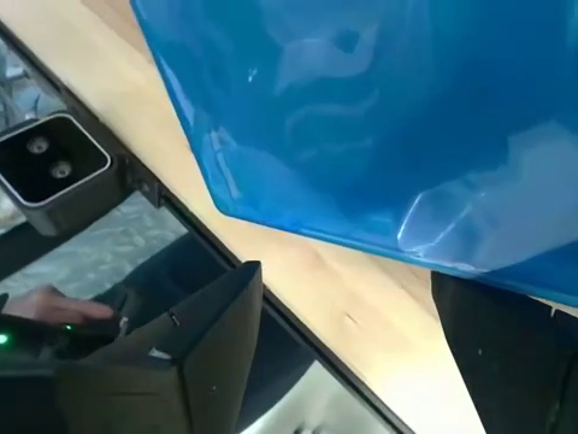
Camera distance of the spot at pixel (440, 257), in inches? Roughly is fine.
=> Approx. 3 inches.
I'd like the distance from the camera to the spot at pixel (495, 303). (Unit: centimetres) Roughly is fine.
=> Approx. 8 centimetres.
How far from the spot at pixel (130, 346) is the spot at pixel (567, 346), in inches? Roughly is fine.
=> Approx. 3 inches.
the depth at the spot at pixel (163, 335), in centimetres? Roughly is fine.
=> Approx. 7 centimetres.
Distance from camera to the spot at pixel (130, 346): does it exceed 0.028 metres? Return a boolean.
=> True
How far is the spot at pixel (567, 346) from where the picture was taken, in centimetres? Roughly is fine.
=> Approx. 6 centimetres.
